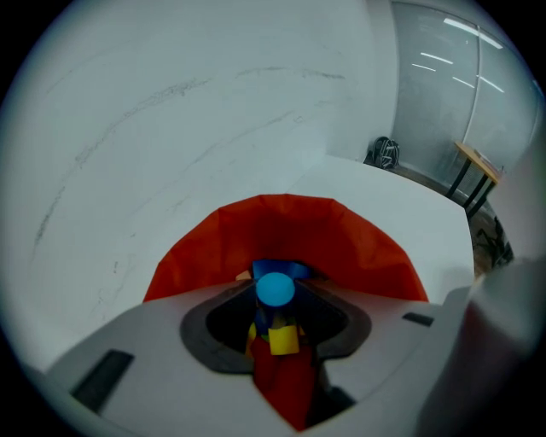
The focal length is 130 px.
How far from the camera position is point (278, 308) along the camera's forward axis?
88 millimetres

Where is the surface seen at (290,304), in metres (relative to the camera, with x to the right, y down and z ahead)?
(0.012, 0.068, 0.090)

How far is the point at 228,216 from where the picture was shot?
0.347ft

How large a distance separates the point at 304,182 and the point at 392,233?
0.282 meters

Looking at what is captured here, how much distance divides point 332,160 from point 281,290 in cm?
50.5

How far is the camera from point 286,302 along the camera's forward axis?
8.7 centimetres

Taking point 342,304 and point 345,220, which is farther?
point 345,220

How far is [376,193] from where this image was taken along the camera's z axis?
1.011 ft

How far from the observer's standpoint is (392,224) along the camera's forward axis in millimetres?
242

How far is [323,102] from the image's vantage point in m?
0.303

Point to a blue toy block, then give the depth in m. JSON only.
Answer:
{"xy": [276, 289], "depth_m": 0.094}

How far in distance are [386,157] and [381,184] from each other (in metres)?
1.762

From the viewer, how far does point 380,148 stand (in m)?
1.363

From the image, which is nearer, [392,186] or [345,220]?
[345,220]

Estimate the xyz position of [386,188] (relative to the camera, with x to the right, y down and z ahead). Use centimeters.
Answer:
(33.4, -8.9, 31.1)

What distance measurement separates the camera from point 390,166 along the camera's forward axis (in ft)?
4.735

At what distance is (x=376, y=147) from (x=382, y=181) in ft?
6.023
